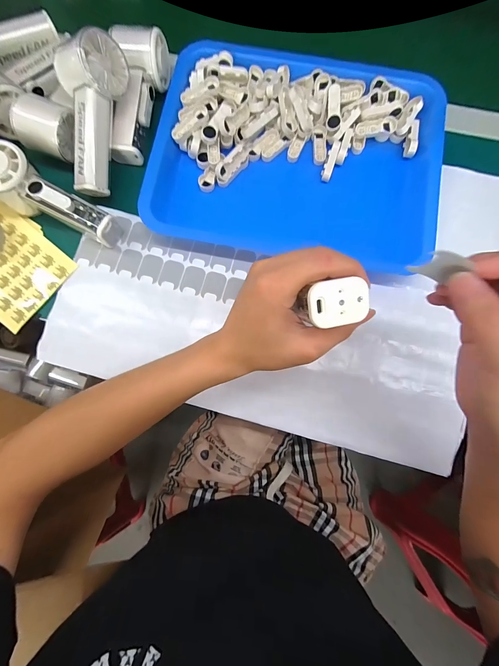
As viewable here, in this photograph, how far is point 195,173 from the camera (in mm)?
359

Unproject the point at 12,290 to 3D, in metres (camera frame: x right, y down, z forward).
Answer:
(-0.277, -0.050, 0.340)

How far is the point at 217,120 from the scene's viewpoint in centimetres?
34.1

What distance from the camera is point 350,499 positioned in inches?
17.83

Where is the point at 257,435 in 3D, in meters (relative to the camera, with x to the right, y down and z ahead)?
(0.012, 0.148, 0.419)

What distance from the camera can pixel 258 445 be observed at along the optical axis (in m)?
0.417

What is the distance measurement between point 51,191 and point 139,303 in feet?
0.482

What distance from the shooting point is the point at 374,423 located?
1.063 ft

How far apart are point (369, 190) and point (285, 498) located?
416 millimetres

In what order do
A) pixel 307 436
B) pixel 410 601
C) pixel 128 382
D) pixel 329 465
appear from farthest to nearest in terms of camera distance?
1. pixel 410 601
2. pixel 329 465
3. pixel 307 436
4. pixel 128 382

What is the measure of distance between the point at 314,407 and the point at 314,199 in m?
0.255

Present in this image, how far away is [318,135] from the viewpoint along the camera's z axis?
1.216 feet

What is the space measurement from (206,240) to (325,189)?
162 millimetres

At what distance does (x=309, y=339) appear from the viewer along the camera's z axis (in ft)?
0.663

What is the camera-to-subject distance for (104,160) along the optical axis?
333 millimetres

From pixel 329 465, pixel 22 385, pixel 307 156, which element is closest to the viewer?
pixel 307 156

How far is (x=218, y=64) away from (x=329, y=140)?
16.2 cm

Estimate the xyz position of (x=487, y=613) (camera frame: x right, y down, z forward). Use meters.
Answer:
(0.204, 0.241, 0.249)

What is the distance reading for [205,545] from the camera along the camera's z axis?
0.307 metres

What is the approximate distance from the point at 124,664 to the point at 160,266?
0.335 m

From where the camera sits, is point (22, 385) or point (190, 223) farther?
point (22, 385)

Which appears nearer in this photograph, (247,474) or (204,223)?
(204,223)

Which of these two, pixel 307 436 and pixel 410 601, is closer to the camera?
pixel 307 436
